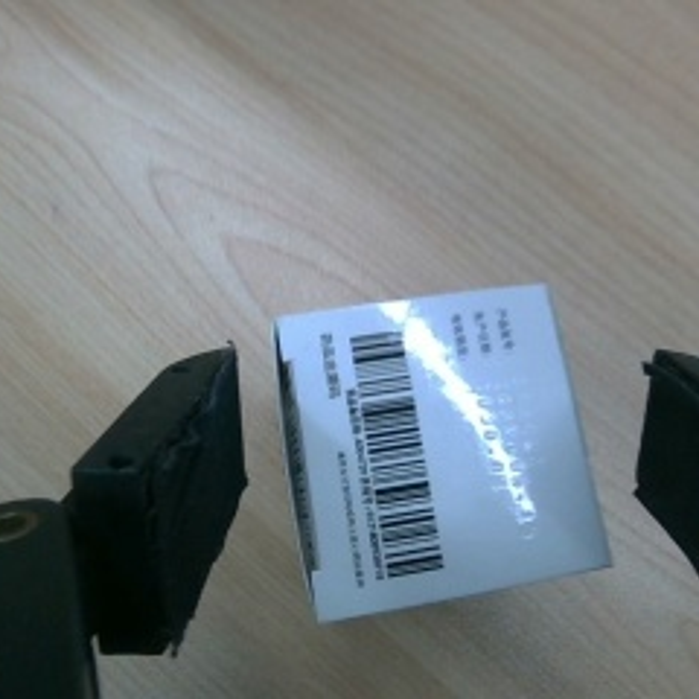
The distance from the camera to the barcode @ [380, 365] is 108 millimeters.
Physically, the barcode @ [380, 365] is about 40 millimeters in length.
